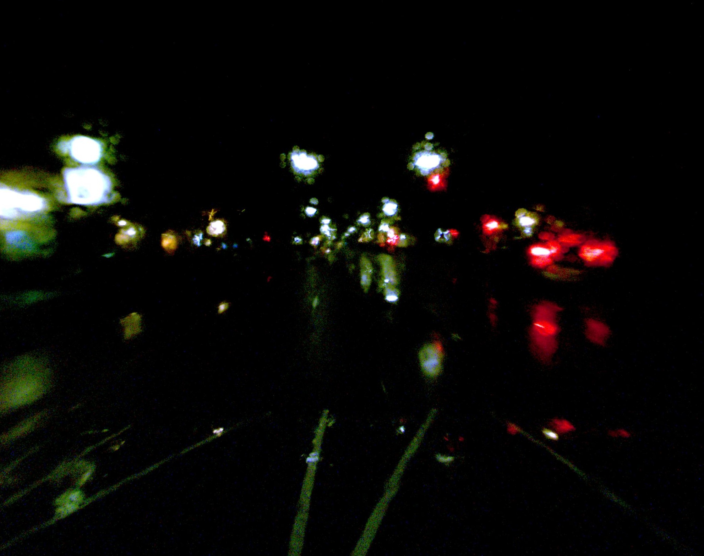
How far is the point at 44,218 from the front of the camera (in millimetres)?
12128

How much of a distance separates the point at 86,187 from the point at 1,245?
4741 mm

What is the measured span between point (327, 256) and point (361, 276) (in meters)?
21.0

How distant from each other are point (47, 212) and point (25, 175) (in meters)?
1.93

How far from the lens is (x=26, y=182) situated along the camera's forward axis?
10.8m

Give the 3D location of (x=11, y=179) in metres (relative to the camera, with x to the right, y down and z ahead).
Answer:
(-12.32, -3.51, 10.45)

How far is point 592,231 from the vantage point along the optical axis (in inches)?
917

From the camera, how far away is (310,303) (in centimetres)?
950

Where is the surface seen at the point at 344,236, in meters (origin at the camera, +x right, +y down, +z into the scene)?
(-0.93, -4.78, 36.52)

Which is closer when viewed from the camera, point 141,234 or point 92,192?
point 92,192

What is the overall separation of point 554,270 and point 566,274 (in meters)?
0.31

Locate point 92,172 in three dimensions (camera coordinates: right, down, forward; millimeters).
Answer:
(-8159, -3274, 9255)

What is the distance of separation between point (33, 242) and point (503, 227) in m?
69.8

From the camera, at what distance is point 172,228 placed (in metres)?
21.9

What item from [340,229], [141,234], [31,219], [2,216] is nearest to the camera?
[2,216]

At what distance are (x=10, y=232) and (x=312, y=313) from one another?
14808mm

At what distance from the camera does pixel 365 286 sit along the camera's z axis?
12963 millimetres

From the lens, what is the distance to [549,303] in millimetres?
10012

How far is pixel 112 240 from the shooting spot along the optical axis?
1637 centimetres

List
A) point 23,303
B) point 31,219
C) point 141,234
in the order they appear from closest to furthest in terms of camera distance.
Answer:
1. point 23,303
2. point 31,219
3. point 141,234

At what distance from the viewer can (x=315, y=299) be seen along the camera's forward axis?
10147 mm

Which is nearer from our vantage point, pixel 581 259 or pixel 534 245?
pixel 581 259

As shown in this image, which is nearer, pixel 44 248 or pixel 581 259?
pixel 581 259
